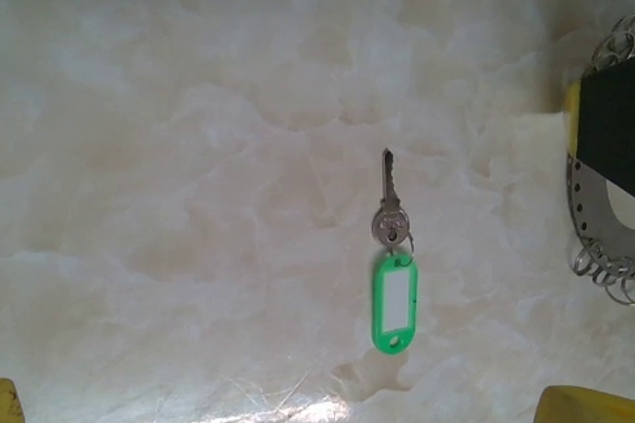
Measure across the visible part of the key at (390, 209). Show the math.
True size ≈ 4.4 cm
Endpoints: (390, 152), (390, 250)
Apparent size = 250 - 152 = 98 px
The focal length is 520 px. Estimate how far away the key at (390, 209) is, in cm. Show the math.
Distance from the camera = focal length · true size / apparent size = 520 · 4.4 / 98 = 23.3 cm
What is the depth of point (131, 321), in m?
0.19
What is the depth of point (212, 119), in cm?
19.4
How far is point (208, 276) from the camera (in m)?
0.20
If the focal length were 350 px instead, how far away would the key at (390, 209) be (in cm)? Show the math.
Distance from the camera = focal length · true size / apparent size = 350 · 4.4 / 98 = 15.7 cm
